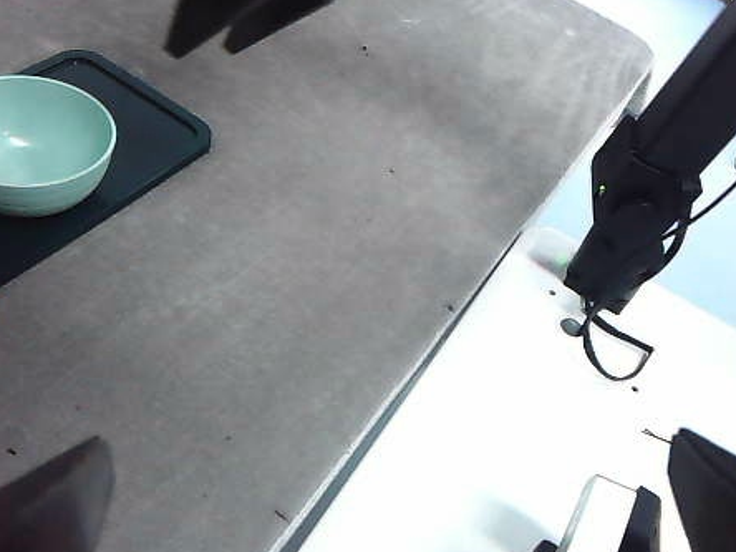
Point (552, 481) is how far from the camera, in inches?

Its depth is about 20.2 in.

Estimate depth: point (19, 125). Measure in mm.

583 mm or so.

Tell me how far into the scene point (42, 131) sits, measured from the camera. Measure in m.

Close to 0.588 m.

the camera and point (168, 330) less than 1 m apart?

Yes.

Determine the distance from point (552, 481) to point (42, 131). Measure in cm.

45.8 cm or so.

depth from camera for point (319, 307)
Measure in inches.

Looks like 22.4 in.

